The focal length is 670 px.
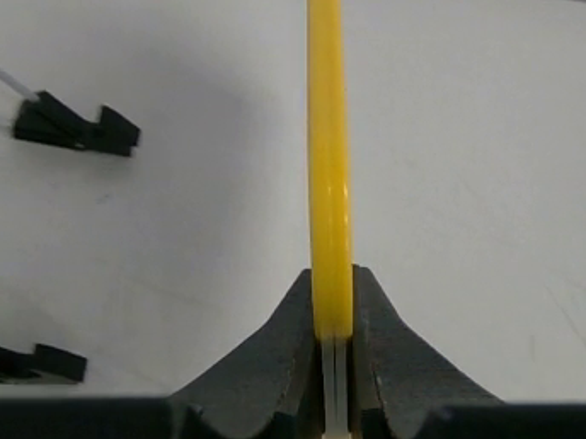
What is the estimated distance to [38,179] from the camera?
16.21 inches

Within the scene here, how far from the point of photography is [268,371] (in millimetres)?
89

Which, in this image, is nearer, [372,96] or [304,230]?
[304,230]

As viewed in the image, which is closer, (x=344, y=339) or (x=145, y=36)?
(x=344, y=339)

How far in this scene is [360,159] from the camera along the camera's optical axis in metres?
0.49

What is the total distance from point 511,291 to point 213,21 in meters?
0.30

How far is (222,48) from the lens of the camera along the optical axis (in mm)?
502

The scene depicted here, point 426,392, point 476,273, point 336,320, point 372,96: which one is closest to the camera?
point 426,392

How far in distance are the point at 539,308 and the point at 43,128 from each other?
0.35 meters

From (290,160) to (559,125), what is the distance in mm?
263

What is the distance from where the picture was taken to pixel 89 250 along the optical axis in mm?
400

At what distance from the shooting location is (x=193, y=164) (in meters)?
0.45

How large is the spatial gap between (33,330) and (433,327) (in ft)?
0.80

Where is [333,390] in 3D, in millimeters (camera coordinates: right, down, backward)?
(7, 28, -110)

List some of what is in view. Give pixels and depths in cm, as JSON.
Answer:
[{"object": "whiteboard", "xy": [477, 160], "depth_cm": 52.3}]

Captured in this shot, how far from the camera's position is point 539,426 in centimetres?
3.2

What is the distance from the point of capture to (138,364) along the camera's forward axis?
0.38 m

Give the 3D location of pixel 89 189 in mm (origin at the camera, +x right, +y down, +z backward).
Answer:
(-124, -18, -418)
